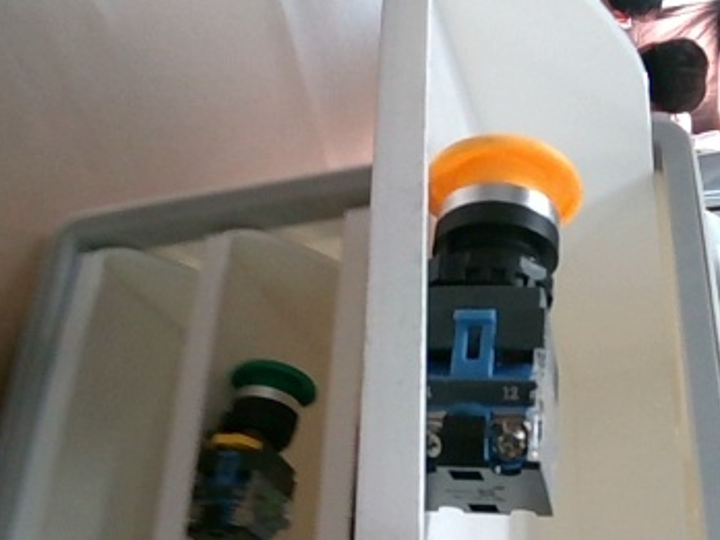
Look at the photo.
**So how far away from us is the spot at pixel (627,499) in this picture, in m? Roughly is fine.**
It's about 0.27 m away.

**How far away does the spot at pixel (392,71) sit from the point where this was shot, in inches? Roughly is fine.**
Close to 8 in.

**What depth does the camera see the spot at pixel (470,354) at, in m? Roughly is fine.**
Roughly 0.18 m.

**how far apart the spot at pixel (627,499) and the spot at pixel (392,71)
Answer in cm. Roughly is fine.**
~17 cm

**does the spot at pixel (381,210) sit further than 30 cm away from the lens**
No.

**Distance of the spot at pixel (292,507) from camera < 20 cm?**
No.

